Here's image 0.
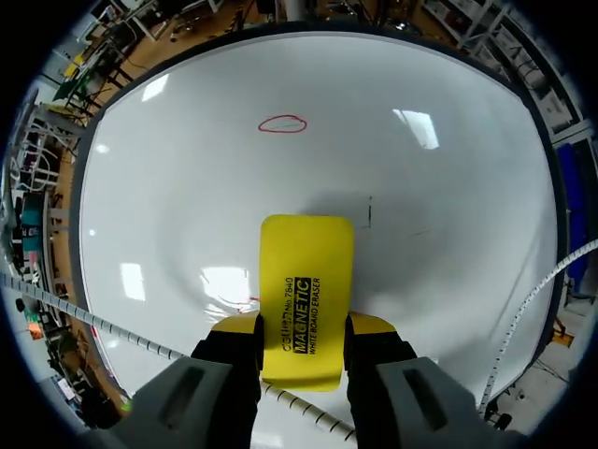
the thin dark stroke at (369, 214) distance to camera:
146 mm.
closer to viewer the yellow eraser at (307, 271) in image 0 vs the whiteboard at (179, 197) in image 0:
The yellow eraser.
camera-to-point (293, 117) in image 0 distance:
153 mm.
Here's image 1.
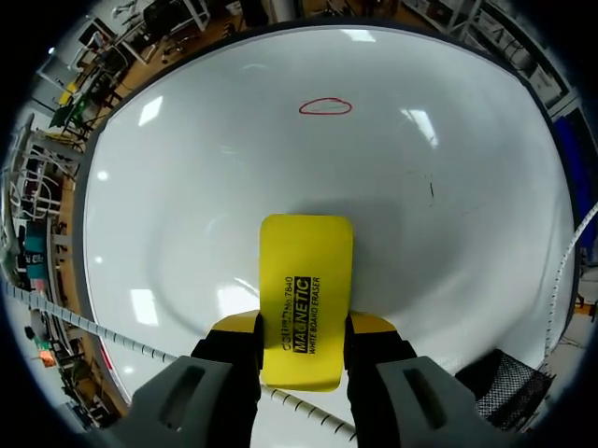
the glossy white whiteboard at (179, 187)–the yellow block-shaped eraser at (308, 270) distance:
133 mm.
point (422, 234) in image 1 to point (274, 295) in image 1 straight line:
104 mm.
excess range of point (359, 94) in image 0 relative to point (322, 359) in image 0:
64 mm.
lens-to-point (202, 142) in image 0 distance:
157 mm.
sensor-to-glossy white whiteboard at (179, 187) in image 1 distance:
142 mm.
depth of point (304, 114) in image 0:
152 mm.
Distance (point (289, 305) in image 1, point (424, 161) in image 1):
136 mm.
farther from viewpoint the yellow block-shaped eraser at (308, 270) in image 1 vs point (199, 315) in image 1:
Point (199, 315) in image 1.
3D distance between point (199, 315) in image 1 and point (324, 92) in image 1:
209 mm.
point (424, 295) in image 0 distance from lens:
140 mm.
